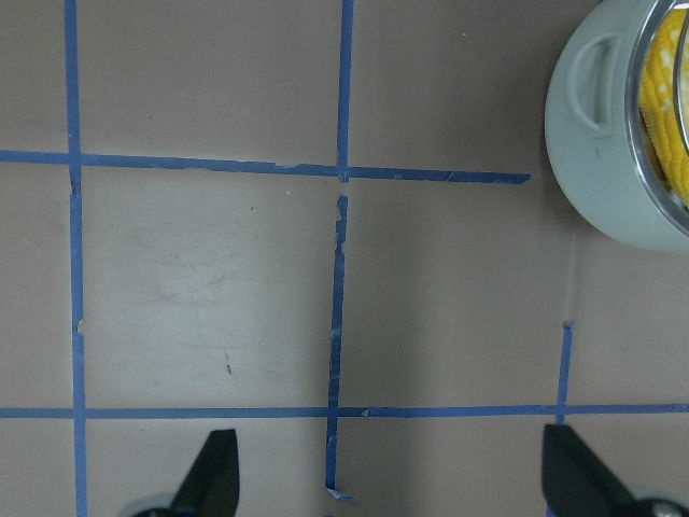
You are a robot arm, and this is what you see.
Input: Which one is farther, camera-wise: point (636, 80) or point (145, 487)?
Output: Point (145, 487).
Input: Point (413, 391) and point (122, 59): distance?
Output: Around 0.409 m.
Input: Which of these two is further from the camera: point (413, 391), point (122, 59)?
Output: Point (413, 391).
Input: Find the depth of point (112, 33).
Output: Around 0.429 m.
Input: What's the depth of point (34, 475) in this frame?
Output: Around 0.473 m.
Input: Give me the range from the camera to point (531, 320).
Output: Around 0.505 m.
